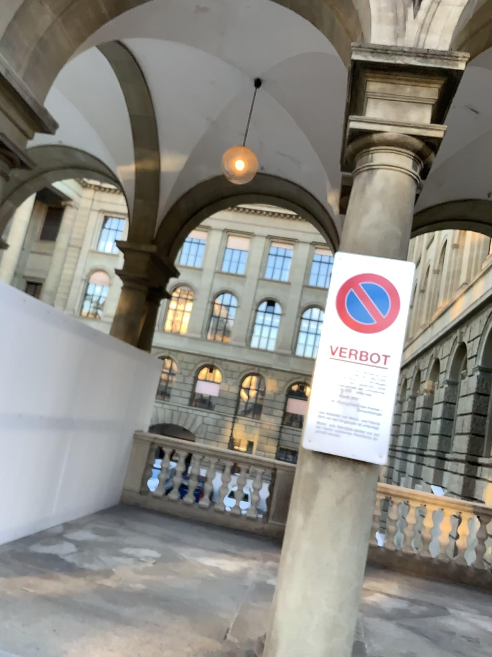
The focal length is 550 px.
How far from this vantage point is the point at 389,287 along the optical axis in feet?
9.04

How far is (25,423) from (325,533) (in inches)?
127

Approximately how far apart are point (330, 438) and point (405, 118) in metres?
1.74

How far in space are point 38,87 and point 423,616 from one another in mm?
5559

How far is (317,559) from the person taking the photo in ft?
8.51

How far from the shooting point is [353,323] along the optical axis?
273 centimetres

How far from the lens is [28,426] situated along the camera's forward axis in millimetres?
4879

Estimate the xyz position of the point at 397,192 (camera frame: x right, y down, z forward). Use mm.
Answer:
(821, -695, 2971)

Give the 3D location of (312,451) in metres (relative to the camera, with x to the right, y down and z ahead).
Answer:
(0.33, 0.64, 2.69)

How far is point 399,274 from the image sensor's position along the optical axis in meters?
2.78

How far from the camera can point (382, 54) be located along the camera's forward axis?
2973 mm

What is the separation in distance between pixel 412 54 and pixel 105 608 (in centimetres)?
392

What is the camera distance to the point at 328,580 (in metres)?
2.59

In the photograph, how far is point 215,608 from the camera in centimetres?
417

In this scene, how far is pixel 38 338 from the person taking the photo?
4785 mm

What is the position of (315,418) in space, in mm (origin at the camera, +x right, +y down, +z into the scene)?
(344, 475, 2703)

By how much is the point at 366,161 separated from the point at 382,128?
191 mm

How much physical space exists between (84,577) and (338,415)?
2718mm
